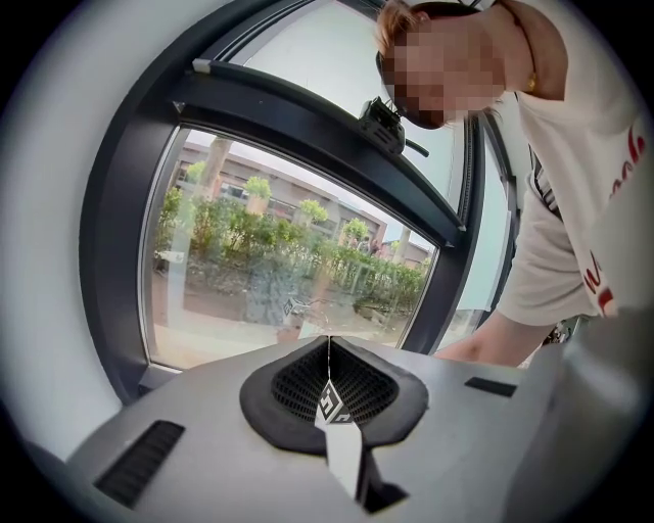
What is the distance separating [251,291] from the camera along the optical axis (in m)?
0.330

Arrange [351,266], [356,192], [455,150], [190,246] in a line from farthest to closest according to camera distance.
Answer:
[455,150] → [351,266] → [356,192] → [190,246]

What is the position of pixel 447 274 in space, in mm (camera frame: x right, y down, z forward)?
(453, 65, 507)

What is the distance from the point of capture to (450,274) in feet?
1.627

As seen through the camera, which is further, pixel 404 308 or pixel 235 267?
pixel 404 308

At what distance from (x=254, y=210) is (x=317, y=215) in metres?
0.138

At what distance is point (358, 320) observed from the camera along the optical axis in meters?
0.473

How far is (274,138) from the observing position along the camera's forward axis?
231 mm

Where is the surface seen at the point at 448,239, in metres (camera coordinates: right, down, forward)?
(0.411, -0.062, 0.454)

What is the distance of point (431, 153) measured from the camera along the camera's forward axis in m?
0.428

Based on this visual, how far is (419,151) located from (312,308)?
0.512m

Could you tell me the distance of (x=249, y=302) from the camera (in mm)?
333

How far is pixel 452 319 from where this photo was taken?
0.491 m

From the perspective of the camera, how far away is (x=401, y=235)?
18.34 inches

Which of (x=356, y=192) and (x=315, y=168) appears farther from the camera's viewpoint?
(x=356, y=192)

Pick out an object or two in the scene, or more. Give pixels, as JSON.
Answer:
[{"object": "window", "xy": [287, 277]}]

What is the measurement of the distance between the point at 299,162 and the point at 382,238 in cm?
30.0

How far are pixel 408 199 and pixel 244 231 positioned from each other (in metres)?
0.380
